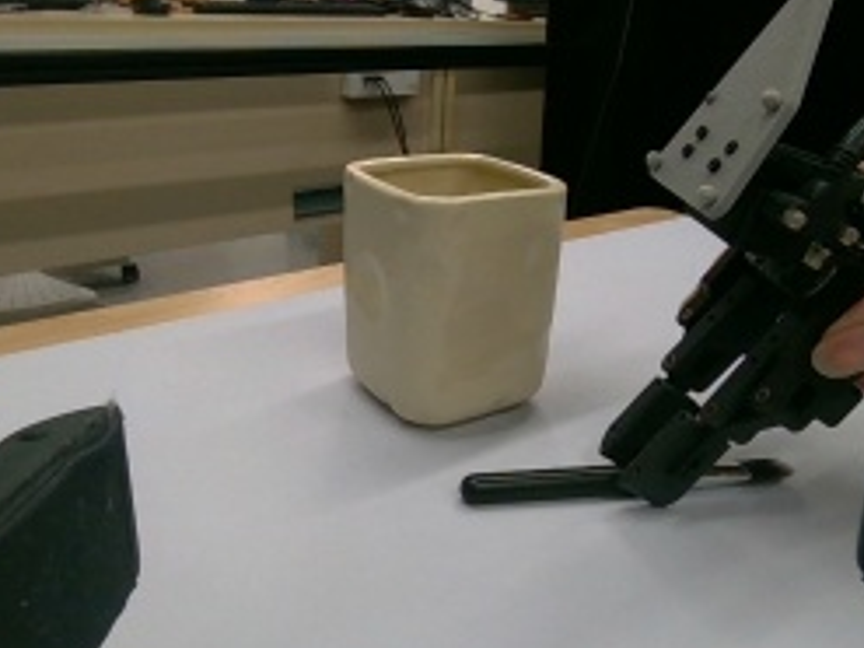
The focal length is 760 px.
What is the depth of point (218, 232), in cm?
159.3
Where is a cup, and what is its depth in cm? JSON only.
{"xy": [456, 218], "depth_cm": 30.1}
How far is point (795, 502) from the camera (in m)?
0.31
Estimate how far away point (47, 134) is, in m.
1.32
